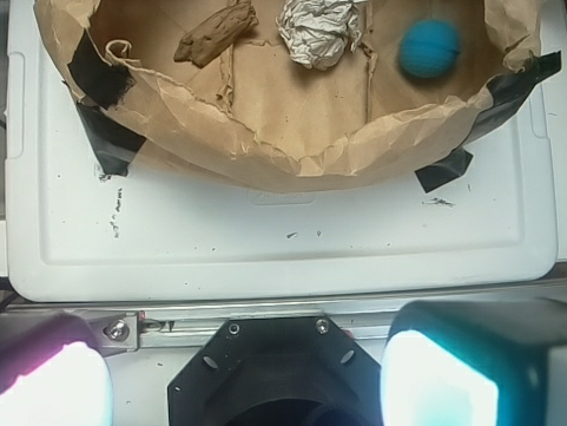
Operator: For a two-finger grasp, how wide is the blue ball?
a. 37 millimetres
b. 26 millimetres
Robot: a
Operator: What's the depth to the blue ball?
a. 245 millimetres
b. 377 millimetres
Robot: a
